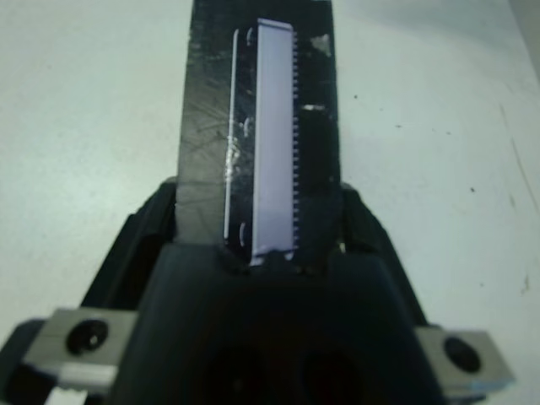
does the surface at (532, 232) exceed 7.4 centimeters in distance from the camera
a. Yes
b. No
a.

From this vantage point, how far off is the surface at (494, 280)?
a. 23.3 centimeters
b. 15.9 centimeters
b.

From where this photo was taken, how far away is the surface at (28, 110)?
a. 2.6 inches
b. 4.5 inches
b.

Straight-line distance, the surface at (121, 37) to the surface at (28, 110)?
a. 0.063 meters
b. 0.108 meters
a.

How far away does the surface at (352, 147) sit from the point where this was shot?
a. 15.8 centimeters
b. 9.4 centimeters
a.

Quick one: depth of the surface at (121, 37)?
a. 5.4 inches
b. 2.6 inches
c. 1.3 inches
a.

